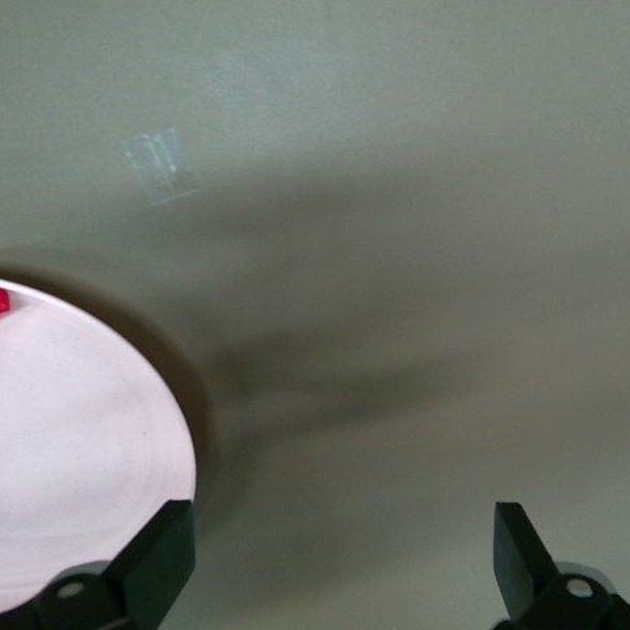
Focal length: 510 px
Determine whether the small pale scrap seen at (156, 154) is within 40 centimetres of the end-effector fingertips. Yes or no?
Yes
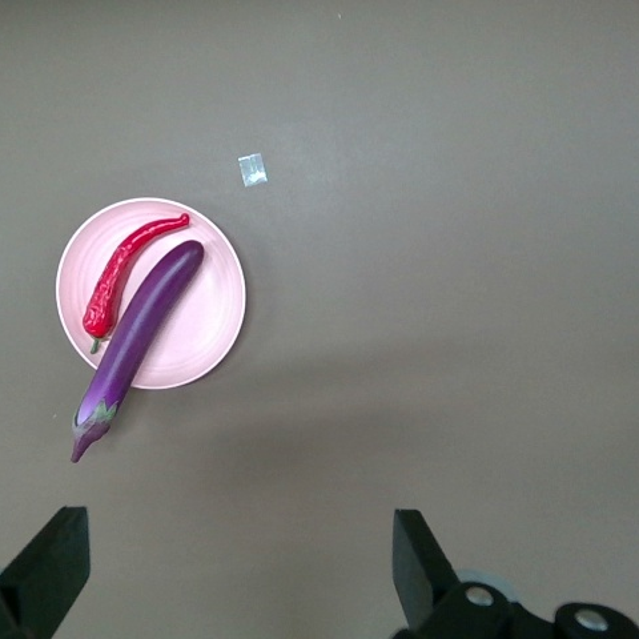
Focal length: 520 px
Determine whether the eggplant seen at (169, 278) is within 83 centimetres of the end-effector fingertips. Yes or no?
Yes
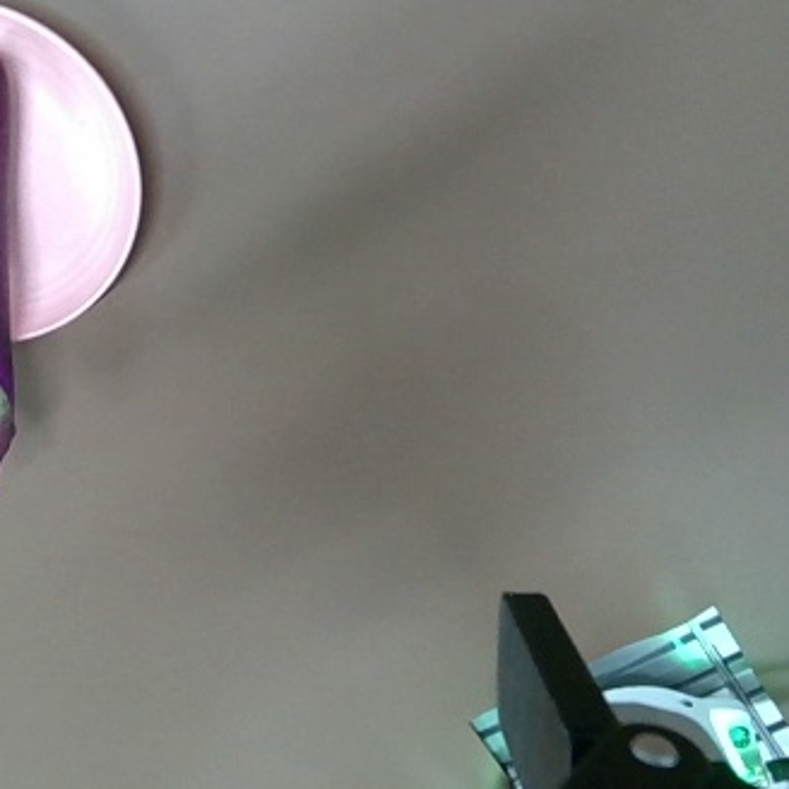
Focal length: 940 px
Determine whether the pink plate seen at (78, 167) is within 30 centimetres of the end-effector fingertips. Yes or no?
No
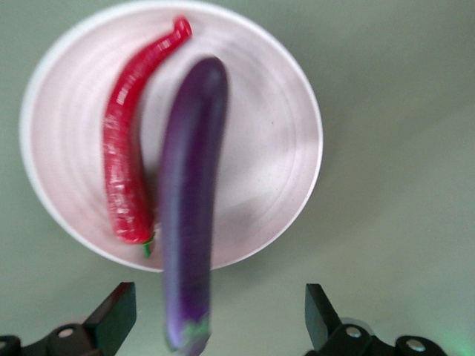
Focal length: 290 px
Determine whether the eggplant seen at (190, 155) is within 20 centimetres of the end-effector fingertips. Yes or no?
Yes
